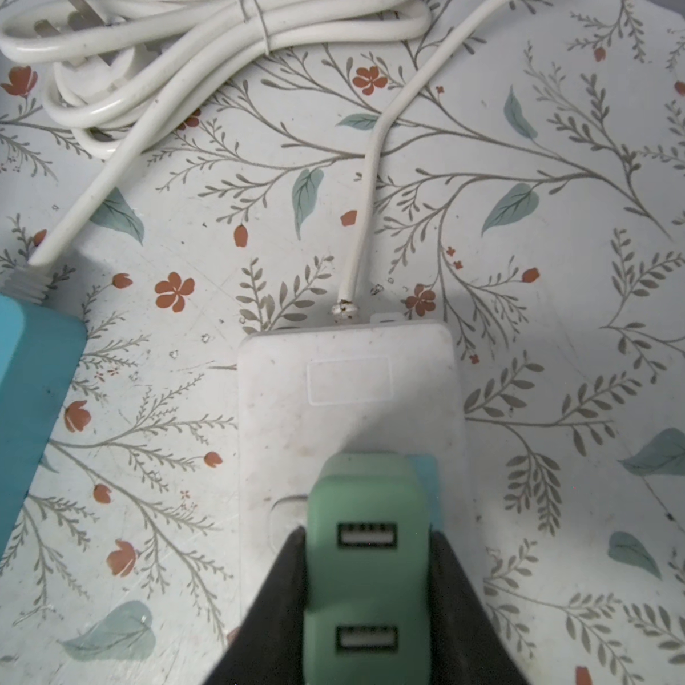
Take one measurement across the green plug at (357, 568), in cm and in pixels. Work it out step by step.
Actual size ~ 2.5 cm
Endpoints: (306, 567), (429, 571)
Size in pixels = sqrt((429 - 306)**2 + (571 - 567)**2) = 123 px
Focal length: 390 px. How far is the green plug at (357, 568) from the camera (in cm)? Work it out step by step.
Distance = focal length * actual size / size in pixels = 390 * 2.5 / 123 = 7.9 cm
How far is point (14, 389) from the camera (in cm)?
13.5
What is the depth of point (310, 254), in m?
0.172
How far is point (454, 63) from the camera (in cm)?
19.1
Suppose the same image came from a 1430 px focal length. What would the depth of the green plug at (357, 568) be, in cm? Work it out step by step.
Distance = focal length * actual size / size in pixels = 1430 * 2.5 / 123 = 29.1 cm
